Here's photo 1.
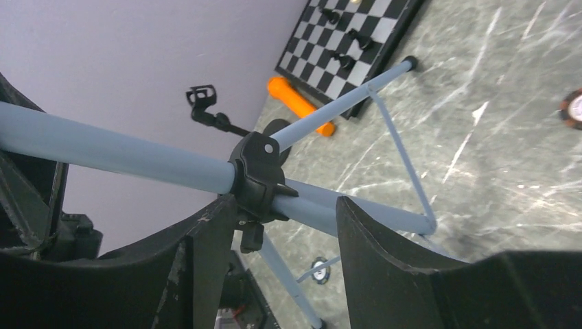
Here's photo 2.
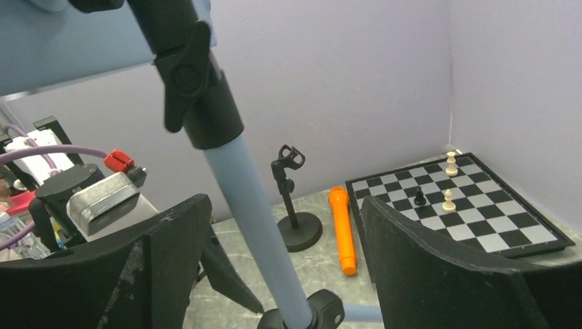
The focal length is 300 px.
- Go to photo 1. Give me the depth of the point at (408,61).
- around 15.6 inches
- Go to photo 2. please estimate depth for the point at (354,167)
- around 32.7 inches
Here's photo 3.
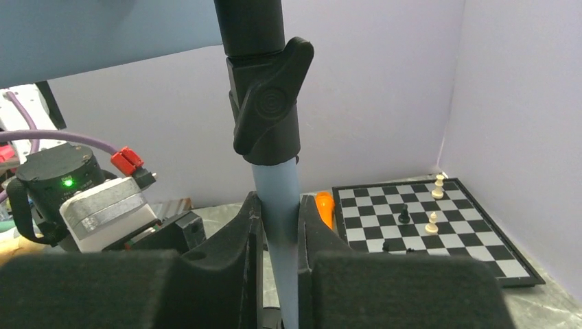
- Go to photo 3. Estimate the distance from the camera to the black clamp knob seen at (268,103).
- around 3.7 inches
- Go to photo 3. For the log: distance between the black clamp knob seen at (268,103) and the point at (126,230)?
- around 7.8 inches
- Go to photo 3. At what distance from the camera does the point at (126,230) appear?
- around 9.1 inches
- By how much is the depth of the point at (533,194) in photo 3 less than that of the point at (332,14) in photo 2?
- 4.6 inches
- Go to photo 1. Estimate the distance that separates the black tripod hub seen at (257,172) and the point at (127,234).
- around 28.5 inches
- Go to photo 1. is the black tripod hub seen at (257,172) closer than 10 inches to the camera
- yes
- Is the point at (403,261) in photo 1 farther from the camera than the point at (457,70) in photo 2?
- no
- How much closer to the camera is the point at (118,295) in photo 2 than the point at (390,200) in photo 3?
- 24.6 inches
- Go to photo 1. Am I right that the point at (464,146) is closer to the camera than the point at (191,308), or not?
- no
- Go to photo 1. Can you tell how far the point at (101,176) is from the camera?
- around 26.2 inches
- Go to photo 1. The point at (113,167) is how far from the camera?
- around 5.4 inches
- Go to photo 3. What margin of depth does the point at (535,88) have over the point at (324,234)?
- around 16.2 inches
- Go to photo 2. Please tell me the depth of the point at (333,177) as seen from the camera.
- around 32.9 inches
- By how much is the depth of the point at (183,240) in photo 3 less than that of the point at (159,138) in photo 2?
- 18.2 inches
